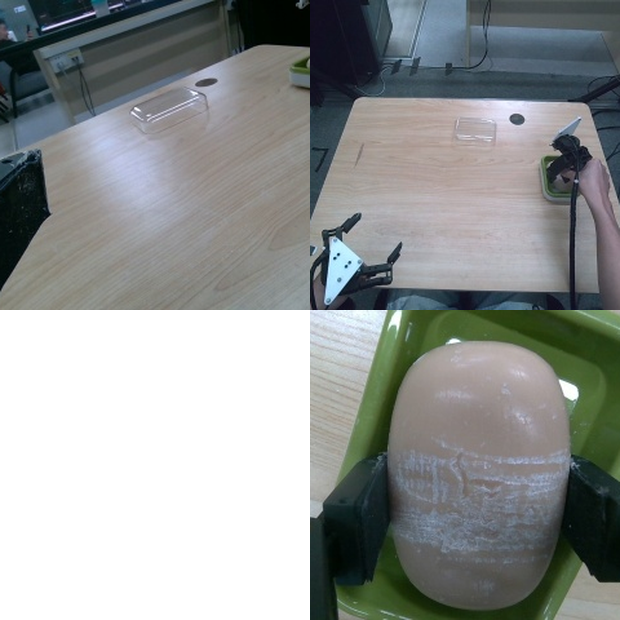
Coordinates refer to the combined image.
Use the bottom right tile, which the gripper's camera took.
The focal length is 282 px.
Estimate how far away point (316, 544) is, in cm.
6.0
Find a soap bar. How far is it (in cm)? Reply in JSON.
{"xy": [479, 470], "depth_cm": 7.3}
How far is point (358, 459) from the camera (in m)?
0.08
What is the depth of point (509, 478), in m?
0.07
